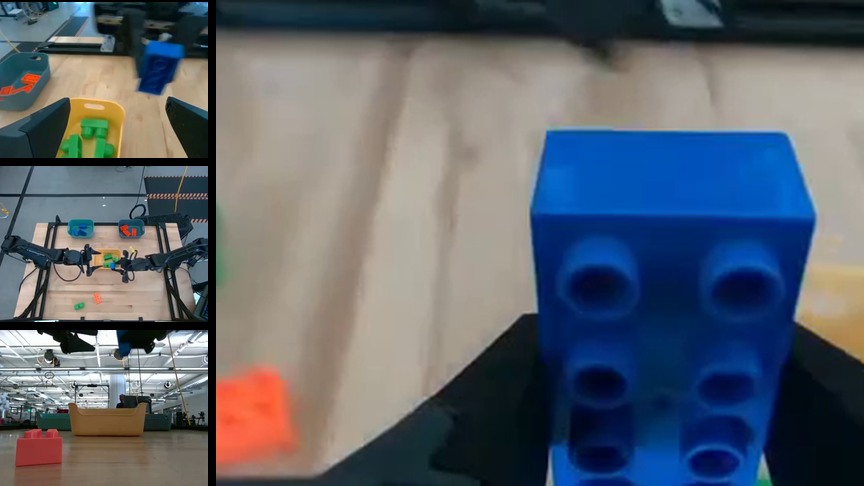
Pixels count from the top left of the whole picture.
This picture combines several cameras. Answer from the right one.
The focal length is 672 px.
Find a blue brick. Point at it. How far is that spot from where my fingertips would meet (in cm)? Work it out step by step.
Where the fingertips would meet: pixel (647, 340), depth ≈ 10.9 cm
Blue brick: pixel (673, 327), depth ≈ 8.8 cm
Forward = object depth − fingertip depth = 8.8 − 10.9 = -2.1 cm
Right of the fingertips ≈ 0.1 cm
Down from the fingertips ≈ -0.5 cm
Distance = √(forward² + right² + down²) = √((-2.1)² + 0.1² + (-0.5)²) = 2.2 cm
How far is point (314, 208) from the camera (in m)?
0.403
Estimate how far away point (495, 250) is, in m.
0.388
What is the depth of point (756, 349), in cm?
8.8
